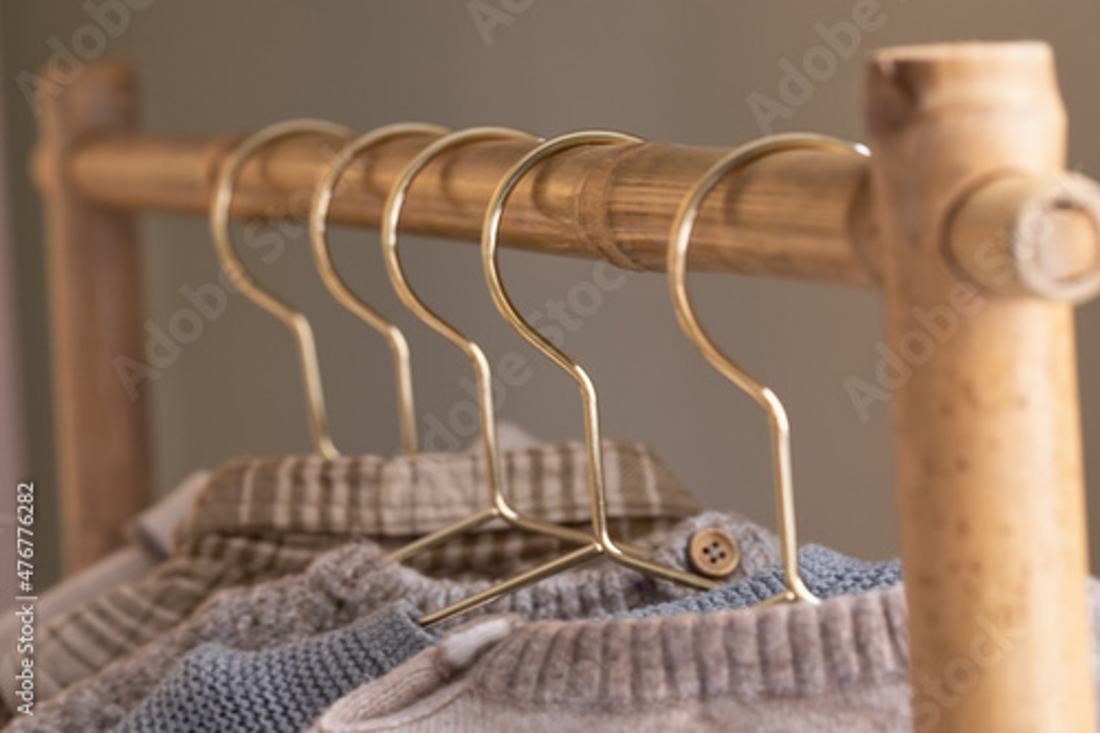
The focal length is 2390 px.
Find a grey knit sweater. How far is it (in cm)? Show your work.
Position in the image: (350, 652)
Endpoints: (119, 731), (898, 566)
Apparent size = √((898 - 119)² + (731 - 566)²) = 796 px
Real size ≈ 21.5 cm
Depth = focal length × real size / apparent size = 2390 × 21.5 / 796 = 64.6 cm
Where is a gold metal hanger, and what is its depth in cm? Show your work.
Position in the image: (588, 403)
Endpoints: (535, 148), (570, 566)
Apparent size = √((570 - 535)² + (566 - 148)²) = 419 px
Real size ≈ 11.4 cm
Depth = focal length × real size / apparent size = 2390 × 11.4 / 419 = 65.0 cm
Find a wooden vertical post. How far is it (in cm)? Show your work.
Position in the image: (980, 401)
Endpoints: (953, 45), (1006, 725)
Apparent size = √((1006 - 953)² + (725 - 45)²) = 682 px
Real size ≈ 14.0 cm
Depth = focal length × real size / apparent size = 2390 × 14.0 / 682 = 49.1 cm
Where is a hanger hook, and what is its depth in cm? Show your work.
Position in the image: (733, 366)
Endpoints: (729, 155), (782, 599)
Apparent size = √((782 - 729)² + (599 - 155)²) = 447 px
Real size ≈ 10.7 cm
Depth = focal length × real size / apparent size = 2390 × 10.7 / 447 = 57.2 cm
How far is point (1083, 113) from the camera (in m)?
0.893
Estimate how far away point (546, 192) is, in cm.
64.1
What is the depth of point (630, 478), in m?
0.747
